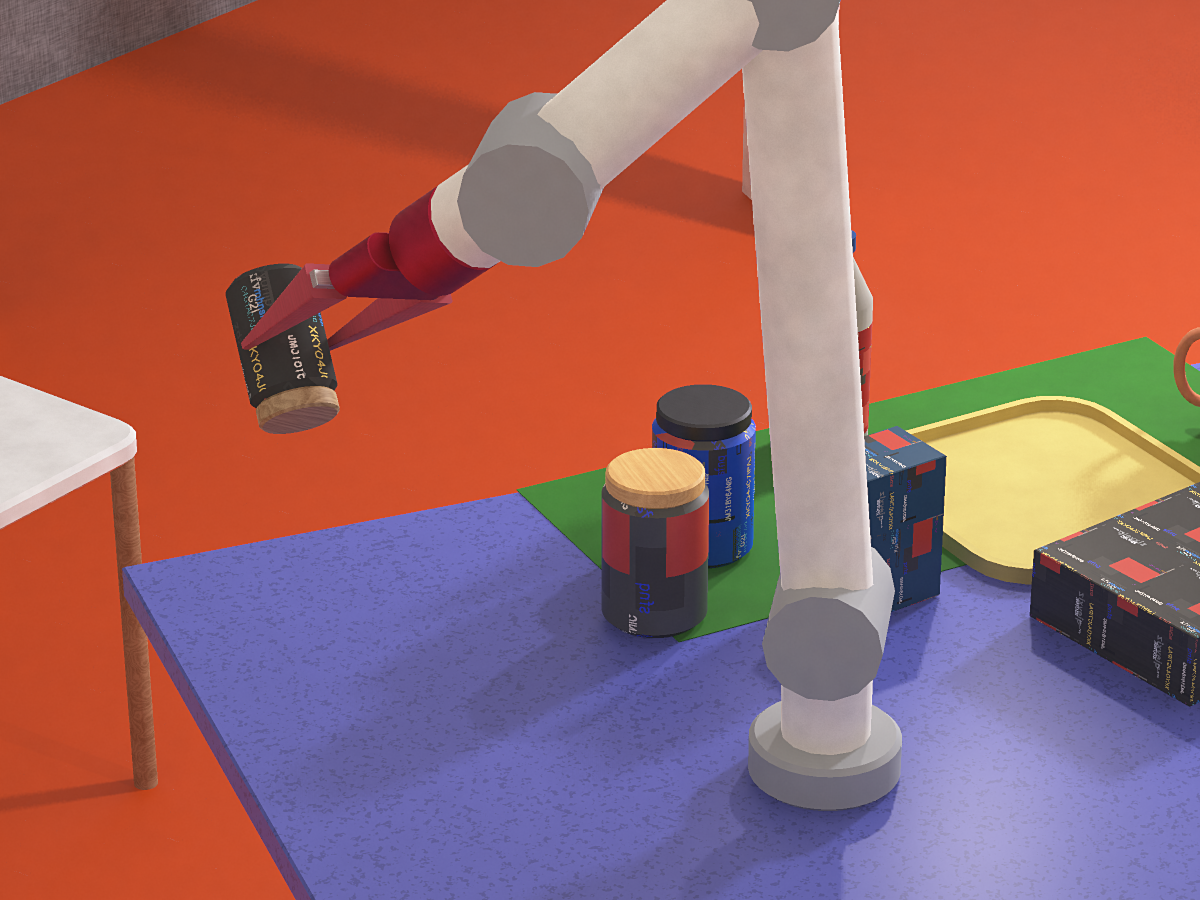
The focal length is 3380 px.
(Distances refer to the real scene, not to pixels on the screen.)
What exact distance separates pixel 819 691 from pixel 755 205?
35.7cm

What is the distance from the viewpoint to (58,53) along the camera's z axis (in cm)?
596.8

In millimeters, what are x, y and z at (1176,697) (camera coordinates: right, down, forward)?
(431, 185, 2528)

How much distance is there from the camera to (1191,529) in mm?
2640

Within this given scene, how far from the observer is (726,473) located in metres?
2.665

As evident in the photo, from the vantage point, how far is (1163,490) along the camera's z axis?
2818 millimetres

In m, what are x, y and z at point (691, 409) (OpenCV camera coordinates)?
(0.072, -0.032, 2.671)

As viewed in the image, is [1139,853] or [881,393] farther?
[881,393]

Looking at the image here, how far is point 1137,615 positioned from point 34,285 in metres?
2.986

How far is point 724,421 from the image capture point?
265.2 cm

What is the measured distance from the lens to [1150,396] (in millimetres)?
2982

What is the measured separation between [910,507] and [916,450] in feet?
0.147

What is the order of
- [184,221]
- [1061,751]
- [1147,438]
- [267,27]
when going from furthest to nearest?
[267,27], [184,221], [1147,438], [1061,751]

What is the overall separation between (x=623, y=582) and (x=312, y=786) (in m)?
0.311

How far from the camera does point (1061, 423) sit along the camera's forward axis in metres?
2.928

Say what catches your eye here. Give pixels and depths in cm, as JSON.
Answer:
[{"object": "jar", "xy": [284, 359], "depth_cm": 232.4}]

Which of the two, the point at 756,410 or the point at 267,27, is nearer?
the point at 756,410

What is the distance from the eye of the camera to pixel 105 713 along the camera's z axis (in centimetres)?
409.7
